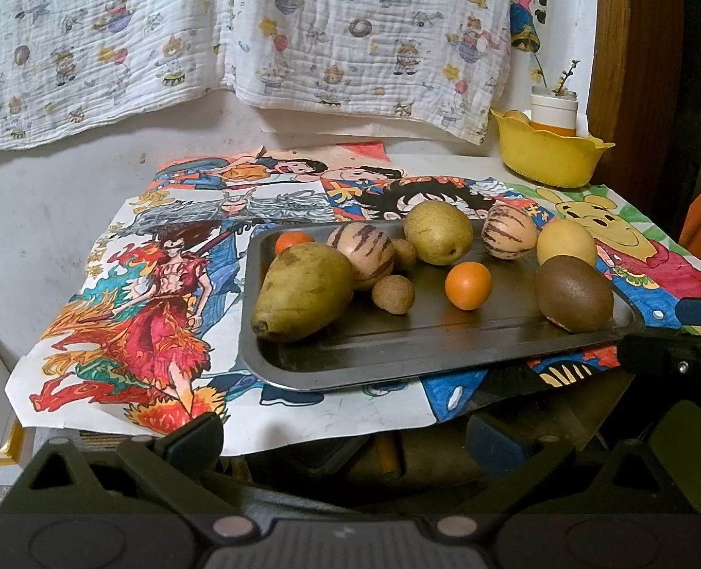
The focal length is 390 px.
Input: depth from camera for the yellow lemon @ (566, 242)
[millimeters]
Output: 287 mm
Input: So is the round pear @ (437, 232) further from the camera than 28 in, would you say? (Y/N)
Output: N
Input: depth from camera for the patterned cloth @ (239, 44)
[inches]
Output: 17.4 in
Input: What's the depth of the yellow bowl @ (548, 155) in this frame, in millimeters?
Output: 516 mm
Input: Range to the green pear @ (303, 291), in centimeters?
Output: 21.2 cm
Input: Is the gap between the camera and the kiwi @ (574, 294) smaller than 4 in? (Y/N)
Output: N
